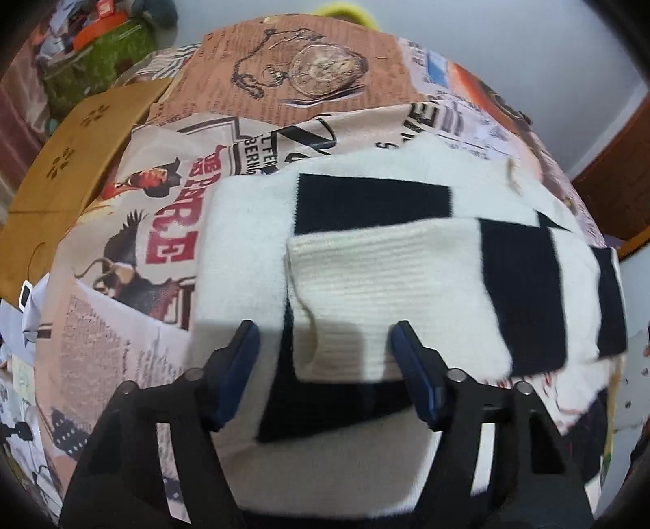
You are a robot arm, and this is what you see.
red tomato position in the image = no red tomato in view
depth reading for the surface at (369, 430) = 10 cm
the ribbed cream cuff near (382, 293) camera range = 12 cm
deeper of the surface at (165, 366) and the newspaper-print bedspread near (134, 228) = the newspaper-print bedspread near (134, 228)
